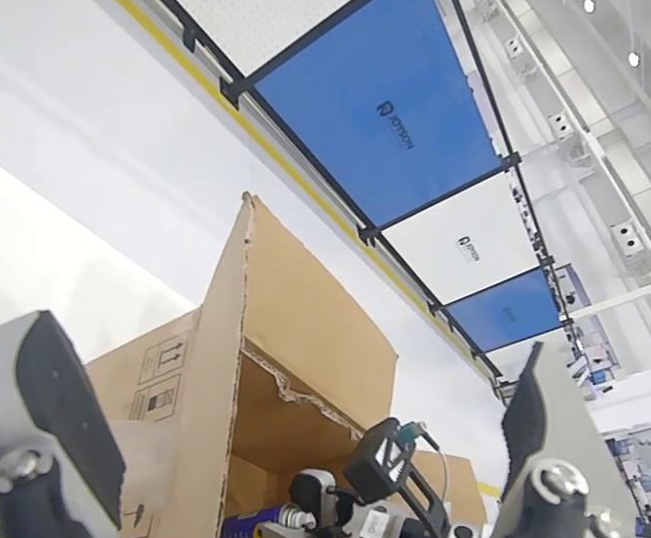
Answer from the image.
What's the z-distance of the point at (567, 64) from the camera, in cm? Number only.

813.8

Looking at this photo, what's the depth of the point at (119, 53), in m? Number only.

1.767

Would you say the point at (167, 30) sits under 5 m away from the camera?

yep

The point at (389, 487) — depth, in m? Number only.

0.322

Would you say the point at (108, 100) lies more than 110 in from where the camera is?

nope

